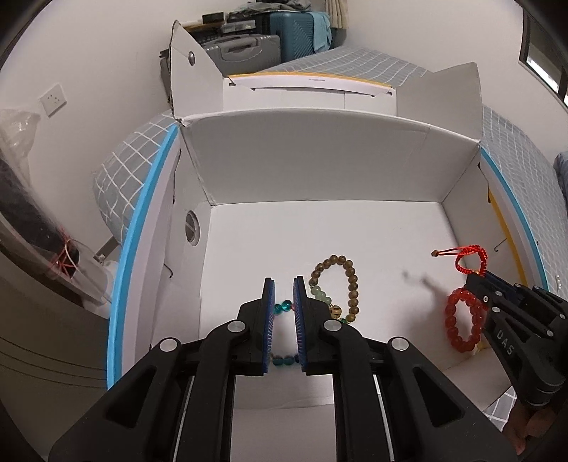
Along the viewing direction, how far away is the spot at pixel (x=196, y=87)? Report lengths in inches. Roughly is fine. I'd say 8 inches.
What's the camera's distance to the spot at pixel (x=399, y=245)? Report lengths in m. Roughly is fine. That's 0.23 metres.
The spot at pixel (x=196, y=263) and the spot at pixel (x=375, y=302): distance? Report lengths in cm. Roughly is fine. 18 centimetres or so.
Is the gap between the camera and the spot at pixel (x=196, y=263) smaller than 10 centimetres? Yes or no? no
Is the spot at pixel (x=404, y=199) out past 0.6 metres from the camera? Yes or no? no
